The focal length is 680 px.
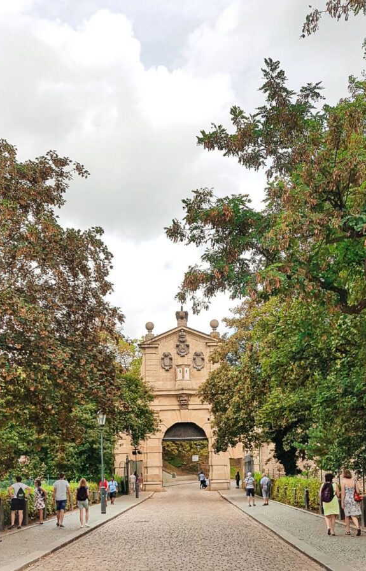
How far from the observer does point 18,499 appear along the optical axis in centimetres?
2160

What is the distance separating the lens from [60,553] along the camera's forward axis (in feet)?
50.5

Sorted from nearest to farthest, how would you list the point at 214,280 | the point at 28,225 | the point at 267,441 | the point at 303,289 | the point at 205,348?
1. the point at 303,289
2. the point at 214,280
3. the point at 28,225
4. the point at 267,441
5. the point at 205,348

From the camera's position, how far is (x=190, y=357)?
199 feet

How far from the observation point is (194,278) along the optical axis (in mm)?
13911

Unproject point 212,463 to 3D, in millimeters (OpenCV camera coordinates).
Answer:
(2467, 14996, 57338)

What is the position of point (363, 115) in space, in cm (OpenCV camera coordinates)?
(325, -307, 1236)

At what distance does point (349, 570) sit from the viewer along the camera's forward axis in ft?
36.3

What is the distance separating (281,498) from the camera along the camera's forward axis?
112 feet

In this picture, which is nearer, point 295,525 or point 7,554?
point 7,554

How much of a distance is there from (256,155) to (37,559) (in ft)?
31.5

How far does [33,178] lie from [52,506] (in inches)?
565

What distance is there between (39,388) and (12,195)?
16.4ft

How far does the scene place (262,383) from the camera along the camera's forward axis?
32914 mm

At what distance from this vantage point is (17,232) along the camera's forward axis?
16.9 metres

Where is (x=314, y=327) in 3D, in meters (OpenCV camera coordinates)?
(3.05, 0.98, 15.84)

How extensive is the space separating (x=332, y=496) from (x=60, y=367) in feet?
24.9

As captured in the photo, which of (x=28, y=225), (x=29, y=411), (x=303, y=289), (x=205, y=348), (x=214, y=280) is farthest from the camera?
(x=205, y=348)

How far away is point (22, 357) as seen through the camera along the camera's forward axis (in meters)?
17.1

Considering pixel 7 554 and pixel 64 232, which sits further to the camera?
pixel 64 232

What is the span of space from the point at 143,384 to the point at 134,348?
612 inches

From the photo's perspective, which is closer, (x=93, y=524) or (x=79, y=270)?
(x=79, y=270)

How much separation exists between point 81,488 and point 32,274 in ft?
26.1
